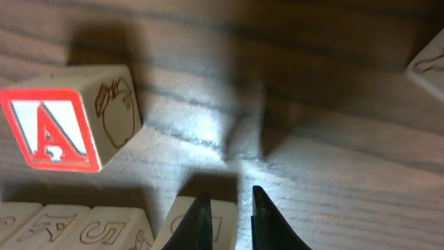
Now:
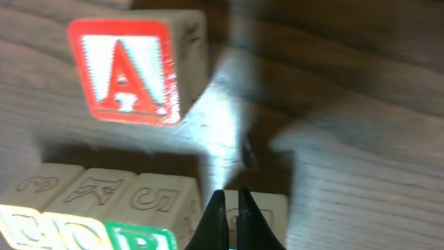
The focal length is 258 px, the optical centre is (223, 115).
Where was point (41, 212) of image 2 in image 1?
out of view
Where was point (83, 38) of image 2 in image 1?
[12, 103]
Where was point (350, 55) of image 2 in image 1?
[255, 97]
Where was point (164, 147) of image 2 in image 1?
[112, 182]
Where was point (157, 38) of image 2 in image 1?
[70, 102]
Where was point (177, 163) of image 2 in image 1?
[126, 196]
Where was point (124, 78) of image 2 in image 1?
[50, 135]
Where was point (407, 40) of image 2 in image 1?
[299, 84]
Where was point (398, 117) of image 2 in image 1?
[305, 147]
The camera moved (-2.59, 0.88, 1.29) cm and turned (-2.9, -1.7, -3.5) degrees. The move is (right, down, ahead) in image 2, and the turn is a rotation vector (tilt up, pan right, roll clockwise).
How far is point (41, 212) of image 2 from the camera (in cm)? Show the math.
Same point in image 1: out of view, so can't triangulate
Depth by eye ≈ 10.8 cm
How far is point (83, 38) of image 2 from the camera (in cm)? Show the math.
Same point in image 1: (12, 103)
Lens distortion: small
With the camera's turn undone = (12, 103) rotated by (2.9, 1.7, 3.5) degrees = (25, 78)
Disparity in x = 25 - 83 = -58 px
Pixels from centre = 25 - 223 = -198 px
Depth = (focal length * move right - pixels from centre * move ahead) / disparity = (258 * (-2.59) - (-198) * 1.29) / (-58) = (-668.22 - (-255.42)) / (-58) = -412.8 / (-58) = 7.1 cm
